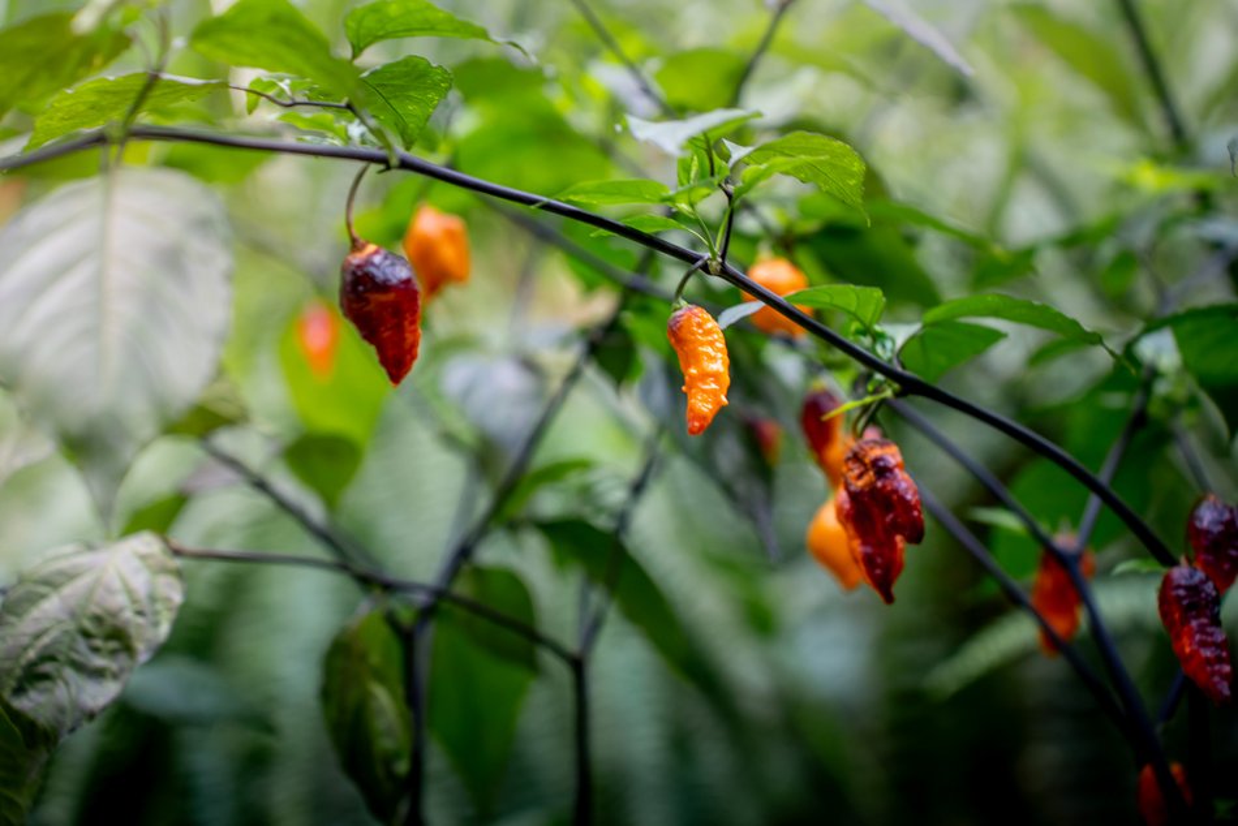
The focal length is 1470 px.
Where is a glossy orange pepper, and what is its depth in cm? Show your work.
Location: (700, 364)
Endpoints: (691, 304), (708, 426)
Span in the image = √((708 − 691)² + (426 − 304)²) = 123 px
Real span ≈ 3.6 cm
Distance = focal length × real span ÷ span in the image = 1470 × 3.6 ÷ 123 = 43.0 cm
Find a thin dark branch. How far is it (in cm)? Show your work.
Location: (386, 586)
Endpoints: (167, 540), (574, 653)
Span in the image = √((574 − 167)² + (653 − 540)²) = 422 px
Real span ≈ 16.7 cm
Distance = focal length × real span ÷ span in the image = 1470 × 16.7 ÷ 422 = 58.2 cm
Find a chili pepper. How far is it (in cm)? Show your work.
Location: (878, 511)
Endpoints: (872, 439), (888, 602)
Span in the image = √((888 − 872)² + (602 − 439)²) = 164 px
Real span ≈ 5.2 cm
Distance = focal length × real span ÷ span in the image = 1470 × 5.2 ÷ 164 = 46.6 cm
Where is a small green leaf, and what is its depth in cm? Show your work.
Location: (112, 103)
Endpoints: (34, 124), (219, 82)
Span in the image = √((219 − 34)² + (124 − 82)²) = 190 px
Real span ≈ 5.4 cm
Distance = focal length × real span ÷ span in the image = 1470 × 5.4 ÷ 190 = 41.8 cm
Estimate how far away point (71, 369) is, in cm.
38.4
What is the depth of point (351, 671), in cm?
56.6
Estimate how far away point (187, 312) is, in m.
0.403
